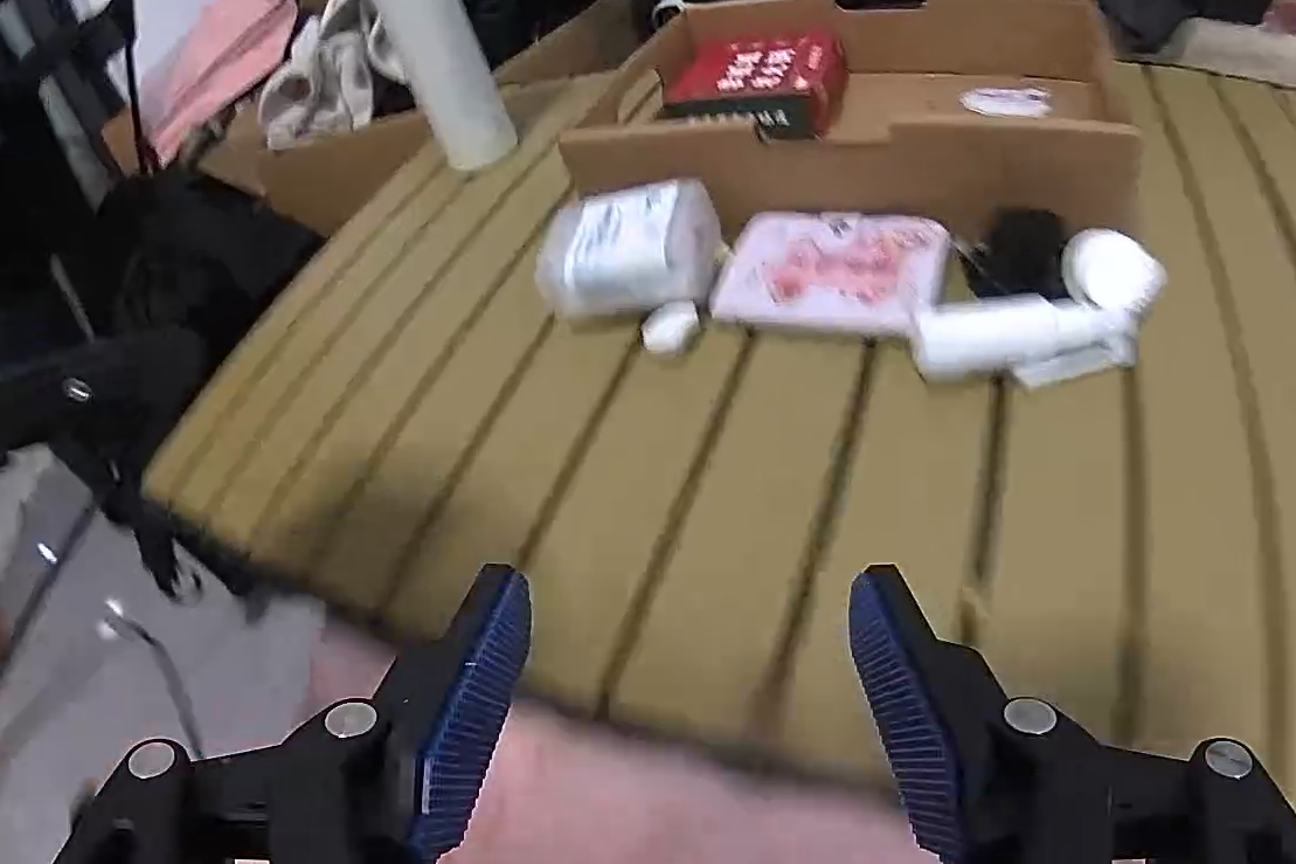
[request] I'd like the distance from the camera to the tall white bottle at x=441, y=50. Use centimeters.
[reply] Roughly 47.5 centimeters.
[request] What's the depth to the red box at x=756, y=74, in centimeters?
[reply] 45.7 centimeters.
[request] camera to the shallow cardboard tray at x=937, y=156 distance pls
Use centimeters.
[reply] That's 31.0 centimeters.
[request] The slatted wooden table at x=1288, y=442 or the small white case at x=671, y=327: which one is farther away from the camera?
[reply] The small white case lies farther out.
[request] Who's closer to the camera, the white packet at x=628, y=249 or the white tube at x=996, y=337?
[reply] The nearer one is the white tube.
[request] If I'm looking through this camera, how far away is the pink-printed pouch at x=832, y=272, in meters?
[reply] The depth is 0.326 meters.
